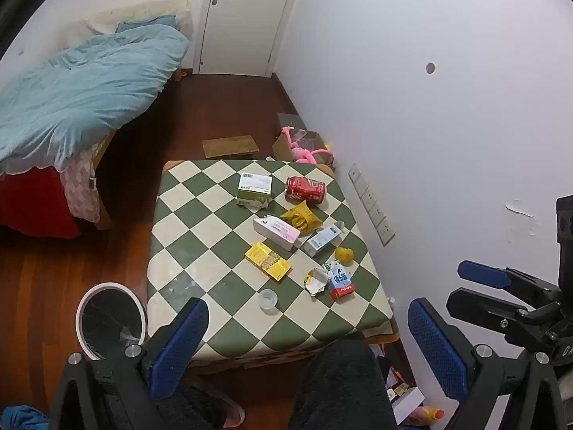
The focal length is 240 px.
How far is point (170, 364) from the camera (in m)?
0.070
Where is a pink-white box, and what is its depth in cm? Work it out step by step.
Pixel: (275, 231)
Edges: (256, 218), (295, 242)
Apparent size = √((295 - 256)² + (242 - 218)²) = 46 px
Real size ≈ 11.4 cm
Depth = focal length × real size / apparent size = 240 × 11.4 / 46 = 59.5 cm
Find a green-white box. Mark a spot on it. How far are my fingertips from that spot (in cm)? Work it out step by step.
Where the fingertips would meet: at (307, 291), depth ≈ 13.1 cm
Green-white box: at (254, 189), depth ≈ 60.4 cm
Forward = object depth - fingertip depth = 60.4 - 13.1 = 47.3 cm
Right of the fingertips ≈ -13.4 cm
Down from the fingertips ≈ -13.6 cm
Total distance = √(forward² + right² + down²) = √(47.3² + (-13.4)² + (-13.6)²) = 51.0 cm
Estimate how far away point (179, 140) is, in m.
1.343
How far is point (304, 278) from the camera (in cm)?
56.3
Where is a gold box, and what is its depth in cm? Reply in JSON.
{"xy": [267, 260], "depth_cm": 54.9}
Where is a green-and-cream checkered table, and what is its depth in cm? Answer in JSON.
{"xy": [179, 237], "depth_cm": 52.1}
